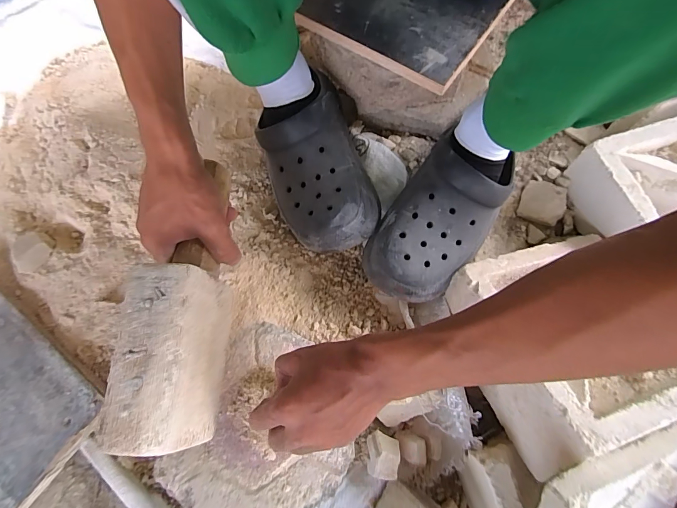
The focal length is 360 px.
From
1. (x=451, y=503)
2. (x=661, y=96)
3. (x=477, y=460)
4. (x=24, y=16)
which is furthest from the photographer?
(x=24, y=16)

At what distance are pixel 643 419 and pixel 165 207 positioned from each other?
432 mm

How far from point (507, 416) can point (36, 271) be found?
1.762 ft

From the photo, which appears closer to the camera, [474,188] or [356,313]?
[474,188]

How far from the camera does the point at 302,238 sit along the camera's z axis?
1.371 ft

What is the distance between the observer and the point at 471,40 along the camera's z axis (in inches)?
15.58

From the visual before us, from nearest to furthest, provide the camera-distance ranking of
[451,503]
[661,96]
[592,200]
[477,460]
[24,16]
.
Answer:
[661,96], [477,460], [451,503], [592,200], [24,16]

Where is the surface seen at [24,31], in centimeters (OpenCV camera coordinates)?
(-44.0, -31.2, 50.9)

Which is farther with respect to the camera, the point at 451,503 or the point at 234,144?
the point at 234,144

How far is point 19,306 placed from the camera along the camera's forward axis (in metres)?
0.41

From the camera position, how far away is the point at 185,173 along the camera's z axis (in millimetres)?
298

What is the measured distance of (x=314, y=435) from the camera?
281 mm

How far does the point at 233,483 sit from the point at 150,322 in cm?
18.7

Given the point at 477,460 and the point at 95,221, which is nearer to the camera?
the point at 477,460

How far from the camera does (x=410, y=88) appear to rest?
435mm

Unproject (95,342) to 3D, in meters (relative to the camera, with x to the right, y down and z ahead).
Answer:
(-0.271, 0.099, 0.405)

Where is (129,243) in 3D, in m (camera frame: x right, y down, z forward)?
(-0.248, -0.012, 0.430)

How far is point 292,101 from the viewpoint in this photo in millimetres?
408

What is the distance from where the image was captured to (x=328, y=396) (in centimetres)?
28.3

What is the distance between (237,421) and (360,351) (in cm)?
16.5

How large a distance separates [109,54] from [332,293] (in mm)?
467

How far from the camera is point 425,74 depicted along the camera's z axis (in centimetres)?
38.6

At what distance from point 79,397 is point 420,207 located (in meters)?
0.41
